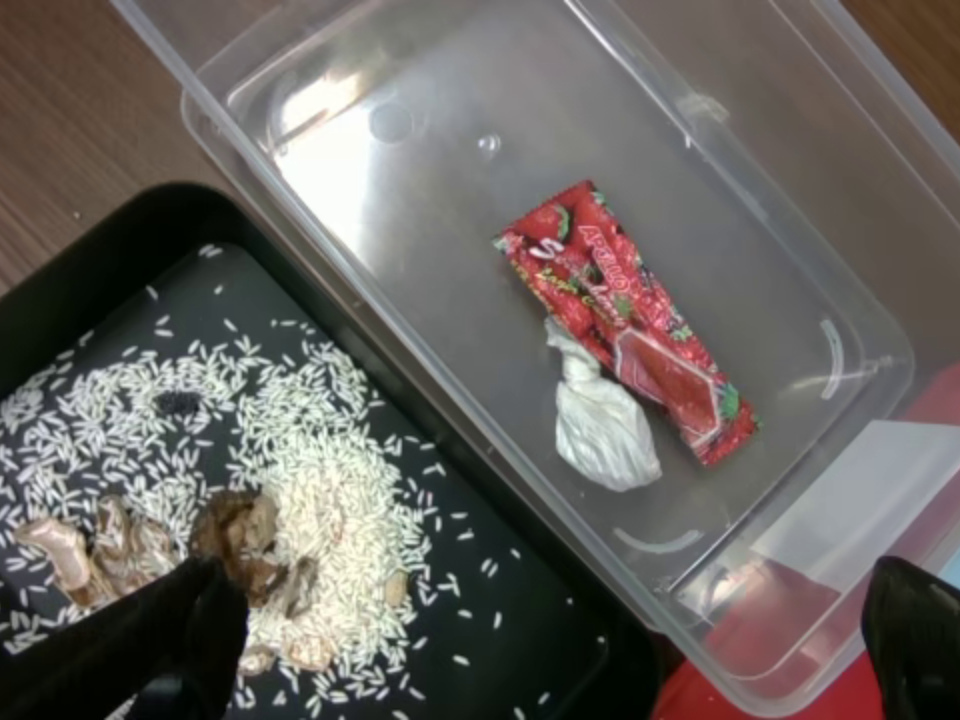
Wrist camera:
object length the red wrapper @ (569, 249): 5.3 inches
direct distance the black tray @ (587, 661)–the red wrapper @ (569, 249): 7.0 inches
